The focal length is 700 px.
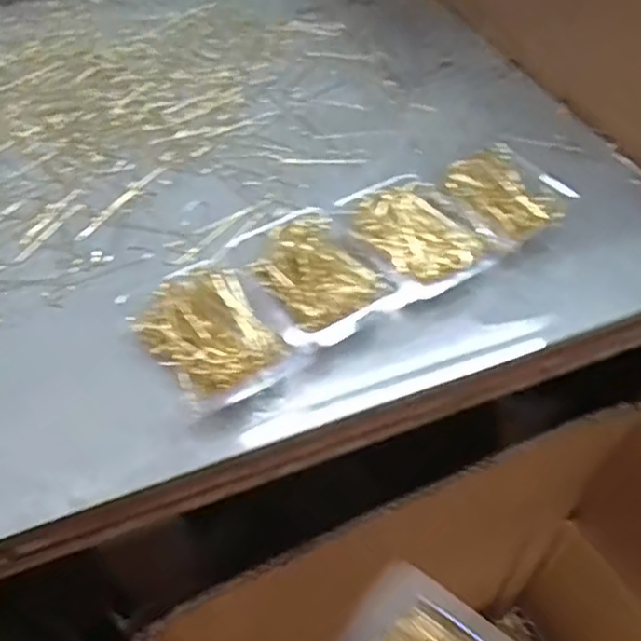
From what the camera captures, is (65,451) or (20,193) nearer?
(65,451)

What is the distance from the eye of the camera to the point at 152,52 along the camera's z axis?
1.771ft

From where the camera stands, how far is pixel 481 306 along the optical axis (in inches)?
14.80

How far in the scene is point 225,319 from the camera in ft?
1.102

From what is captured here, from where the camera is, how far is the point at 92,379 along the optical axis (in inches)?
13.22

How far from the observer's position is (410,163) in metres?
0.461

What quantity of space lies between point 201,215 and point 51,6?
1.008 feet

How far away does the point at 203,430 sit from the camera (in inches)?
12.38

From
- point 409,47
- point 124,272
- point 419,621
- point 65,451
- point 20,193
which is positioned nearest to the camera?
point 419,621

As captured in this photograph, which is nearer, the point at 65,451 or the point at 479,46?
the point at 65,451

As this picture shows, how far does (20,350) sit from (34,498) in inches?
3.43

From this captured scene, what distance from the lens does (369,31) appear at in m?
0.582

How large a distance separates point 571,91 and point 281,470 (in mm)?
360

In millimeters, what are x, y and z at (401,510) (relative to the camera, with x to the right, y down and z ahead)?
(43, 101, 370)

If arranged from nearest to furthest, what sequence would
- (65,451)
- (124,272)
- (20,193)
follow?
(65,451) < (124,272) < (20,193)

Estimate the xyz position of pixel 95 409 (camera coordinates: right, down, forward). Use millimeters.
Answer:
(-105, 41, 324)

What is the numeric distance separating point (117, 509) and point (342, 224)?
0.190 metres

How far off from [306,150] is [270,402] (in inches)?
8.22

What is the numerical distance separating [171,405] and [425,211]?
0.177 m

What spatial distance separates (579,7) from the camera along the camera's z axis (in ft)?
1.564

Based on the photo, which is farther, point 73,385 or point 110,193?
point 110,193

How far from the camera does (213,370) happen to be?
313 mm

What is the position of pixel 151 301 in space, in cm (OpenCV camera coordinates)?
(-8.4, -0.9, 34.8)
